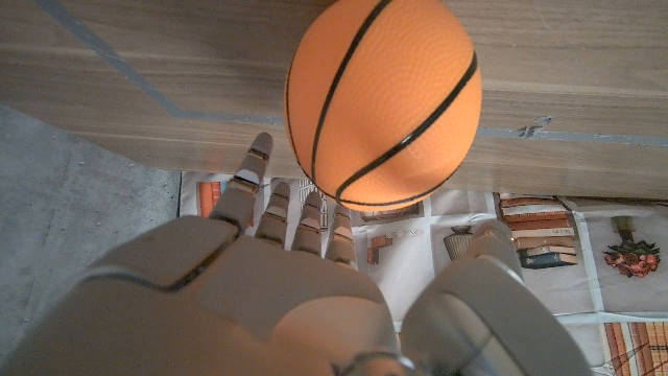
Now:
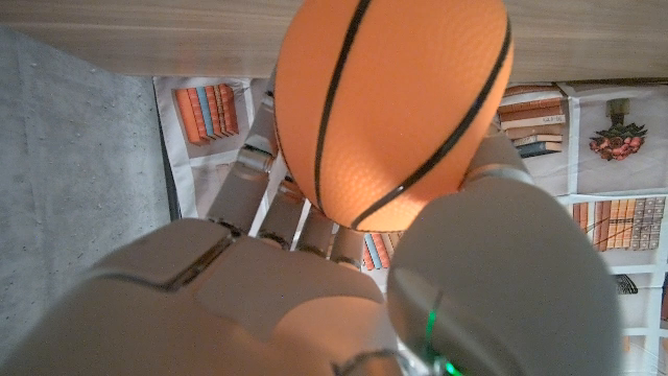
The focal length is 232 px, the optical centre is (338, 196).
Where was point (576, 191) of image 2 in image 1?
[604, 309]
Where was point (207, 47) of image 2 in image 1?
[240, 156]
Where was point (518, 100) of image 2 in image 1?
[524, 211]
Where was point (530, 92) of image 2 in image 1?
[534, 204]
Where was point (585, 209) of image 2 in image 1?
[618, 330]
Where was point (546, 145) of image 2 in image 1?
[560, 257]
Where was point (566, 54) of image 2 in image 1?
[565, 179]
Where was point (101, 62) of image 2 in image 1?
[141, 159]
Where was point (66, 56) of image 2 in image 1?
[112, 155]
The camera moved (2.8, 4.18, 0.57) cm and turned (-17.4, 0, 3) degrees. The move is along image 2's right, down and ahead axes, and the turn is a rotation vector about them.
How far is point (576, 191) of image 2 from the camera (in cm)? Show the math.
In image 1: (604, 309)
Lens distortion: small, but non-square pixels can throw off triangulation
Estimated depth ≈ 49.2 cm
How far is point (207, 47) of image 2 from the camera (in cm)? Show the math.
In image 1: (240, 156)
Lens distortion: small, but non-square pixels can throw off triangulation
Estimated depth ≈ 36.9 cm
